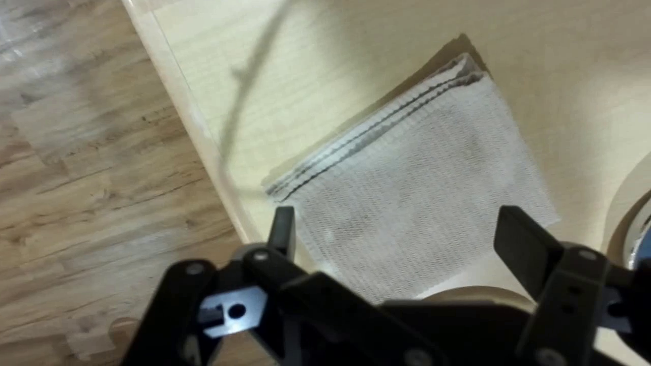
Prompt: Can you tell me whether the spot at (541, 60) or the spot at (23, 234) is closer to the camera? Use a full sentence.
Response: Of the spot at (23, 234) and the spot at (541, 60), the one nearer the lens is the spot at (541, 60).

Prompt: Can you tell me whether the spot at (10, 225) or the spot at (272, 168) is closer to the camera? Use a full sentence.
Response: Of the spot at (272, 168) and the spot at (10, 225), the one nearer the lens is the spot at (272, 168).

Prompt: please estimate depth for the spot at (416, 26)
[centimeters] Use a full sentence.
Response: From the viewpoint of this photo, the spot at (416, 26) is 29.3cm away.

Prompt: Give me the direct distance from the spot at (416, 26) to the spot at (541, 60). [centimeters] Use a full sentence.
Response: From the spot at (416, 26) to the spot at (541, 60) it is 10.9cm.

